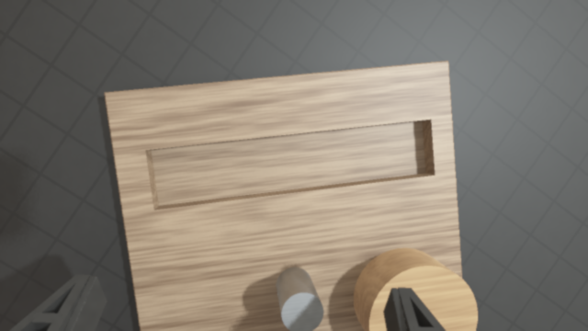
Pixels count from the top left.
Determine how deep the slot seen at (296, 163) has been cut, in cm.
1.0

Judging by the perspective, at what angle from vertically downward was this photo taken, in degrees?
8

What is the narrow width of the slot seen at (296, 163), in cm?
2.5

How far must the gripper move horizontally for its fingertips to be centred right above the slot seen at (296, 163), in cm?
4.3

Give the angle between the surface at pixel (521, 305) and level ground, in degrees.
0

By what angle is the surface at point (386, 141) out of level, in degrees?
0

